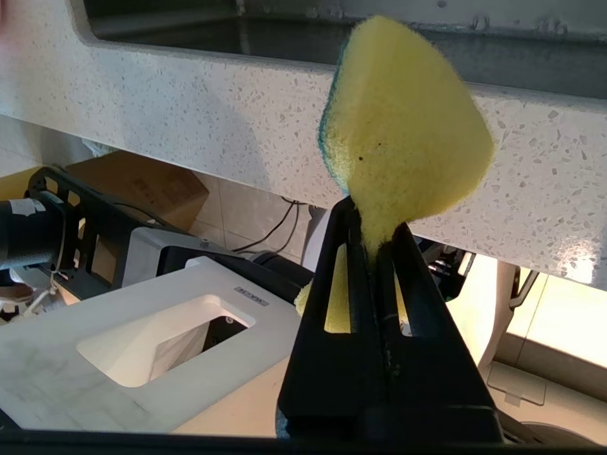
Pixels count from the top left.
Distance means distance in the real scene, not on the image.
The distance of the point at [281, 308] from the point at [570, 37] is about 14.3 inches.
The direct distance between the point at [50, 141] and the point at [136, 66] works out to 85.0 inches.
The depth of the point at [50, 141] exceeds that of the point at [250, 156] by 72.3 inches.
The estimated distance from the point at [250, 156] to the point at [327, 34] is 7.7 inches.
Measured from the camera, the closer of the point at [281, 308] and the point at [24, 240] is the point at [281, 308].
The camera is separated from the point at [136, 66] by 14.4 inches.
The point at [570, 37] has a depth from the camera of 13.5 inches.
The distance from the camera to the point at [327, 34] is 17.2 inches.
